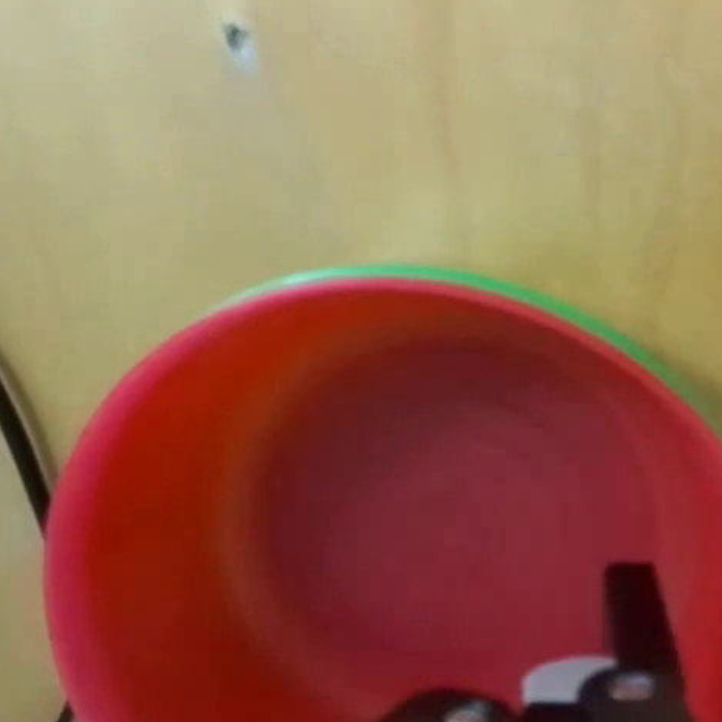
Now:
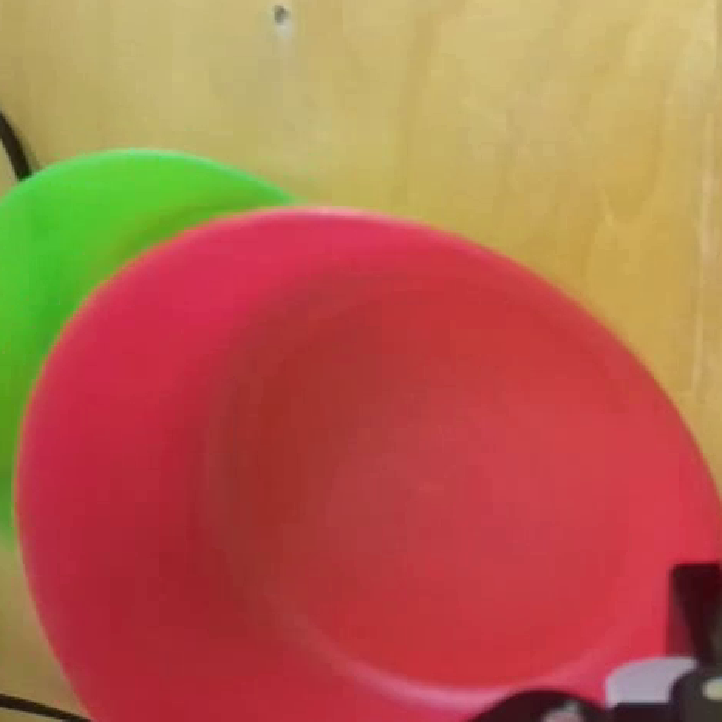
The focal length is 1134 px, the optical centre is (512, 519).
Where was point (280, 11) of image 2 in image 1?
[233, 31]
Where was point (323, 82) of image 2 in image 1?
[317, 110]
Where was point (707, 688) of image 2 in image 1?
on the gripper
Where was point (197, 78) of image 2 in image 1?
[151, 158]
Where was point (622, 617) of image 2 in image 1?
out of view
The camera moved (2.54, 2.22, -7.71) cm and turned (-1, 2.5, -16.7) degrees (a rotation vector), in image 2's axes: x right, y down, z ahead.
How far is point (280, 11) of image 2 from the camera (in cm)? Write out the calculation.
In image 1: (233, 31)
Lens distortion: small
With the camera's turn undone = (233, 31) rotated by (1, -2.5, 16.7) degrees = (337, -65)
Parallax in y = -65 - 11 = -76 px
Pixels from centre = -65 - 519 = -584 px
Depth = (focal length * move down - pixels from centre * move ahead) / parallax = (1134 * 2.22 - (-584) * (-7.71)) / (-76) = (2517.48 - 4502.64) / (-76) = -1985.16 / (-76) = 26.1 cm
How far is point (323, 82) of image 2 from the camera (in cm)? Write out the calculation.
In image 1: (317, 110)
Lens distortion: small
With the camera's turn undone = (317, 110) rotated by (1, -2.5, 16.7) degrees = (396, 39)
Parallax in x = 396 - 323 = 73 px
Pixels from centre = 396 - 512 = -116 px
Depth = (focal length * move right - pixels from centre * move ahead) / parallax = (1134 * 2.54 - (-116) * (-7.71)) / 73 = (2880.36 - 894.36) / 73 = 1986 / 73 = 27.2 cm
